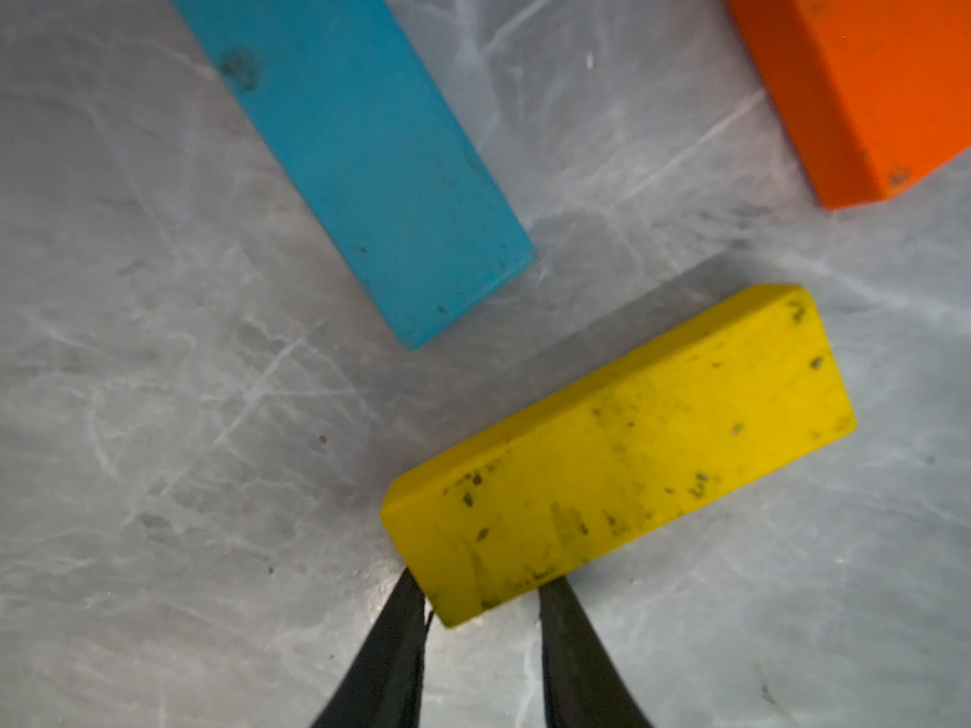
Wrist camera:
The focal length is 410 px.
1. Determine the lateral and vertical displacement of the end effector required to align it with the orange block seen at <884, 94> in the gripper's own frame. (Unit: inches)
2.7 inches to the right, then 3.7 inches up
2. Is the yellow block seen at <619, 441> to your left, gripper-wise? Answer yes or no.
no
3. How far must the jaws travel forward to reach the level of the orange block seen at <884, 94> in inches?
approximately 0.7 inches
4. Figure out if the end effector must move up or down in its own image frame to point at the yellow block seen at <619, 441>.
up
